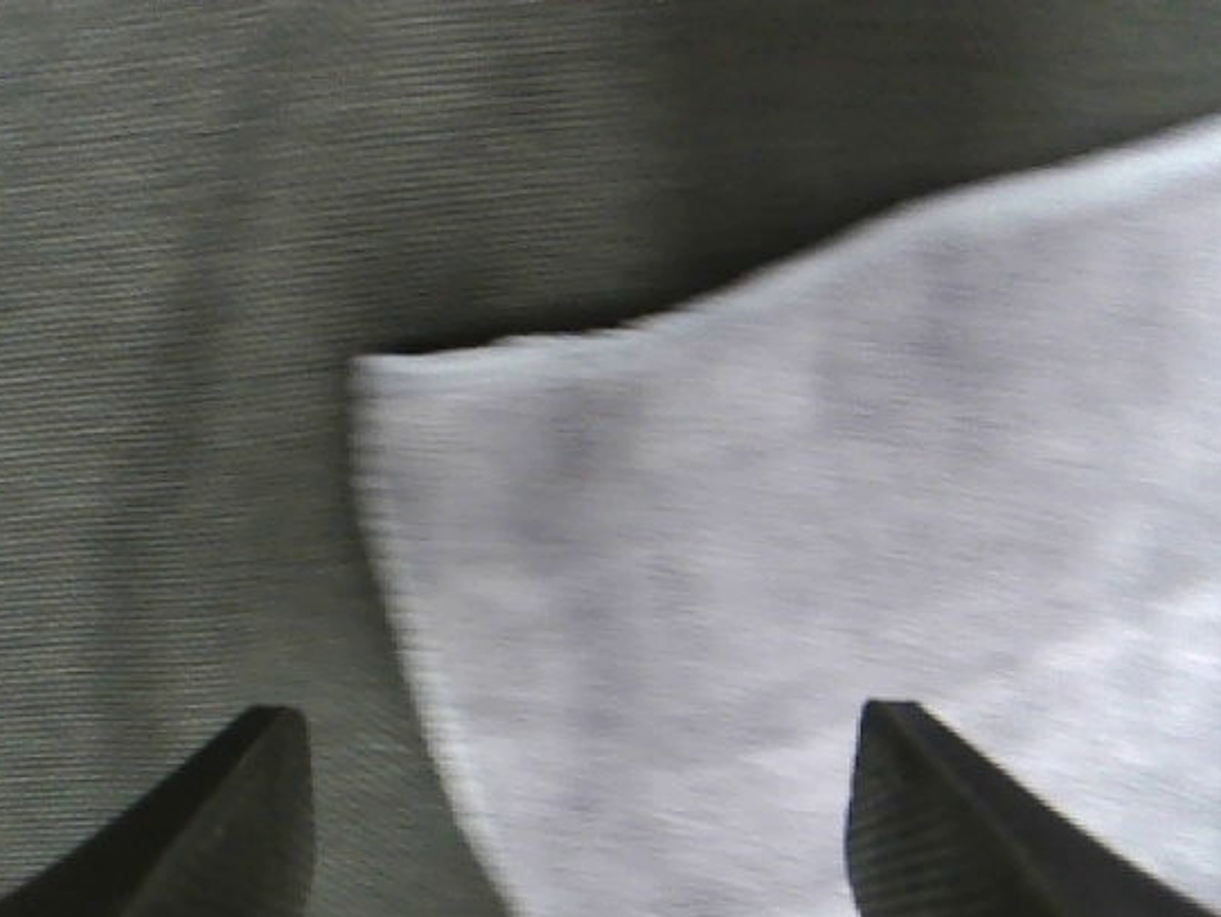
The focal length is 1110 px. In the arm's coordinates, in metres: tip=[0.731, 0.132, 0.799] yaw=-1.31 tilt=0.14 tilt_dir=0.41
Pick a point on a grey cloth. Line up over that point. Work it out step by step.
Grey cloth: at (969, 463)
Spot straight below the gripper: (577, 585)
Offset right in the picture ≈ 0.063 m
Offset up in the picture ≈ 0.023 m
Picture right, in the arm's axes = (cos(yaw), sin(yaw)) = (cos(-1.31), sin(-1.31)) = (0.258, -0.966)
Picture up, in the arm's axes = (-sin(yaw), cos(yaw)) = (0.966, 0.258)
Move = offset right * picture right + offset up * picture up = 0.063 * (0.258, -0.966) + 0.023 * (0.966, 0.258) = (0.038, -0.055) m
Target = tip + move = (0.731, 0.132) + (0.038, -0.055) = (0.769, 0.077) m
Length of the move = sqrt(0.038^2 + (-0.055)^2) = 0.067 m
Lined up before the move (within 0.02 m)? 0.067 >= 0.02, so no
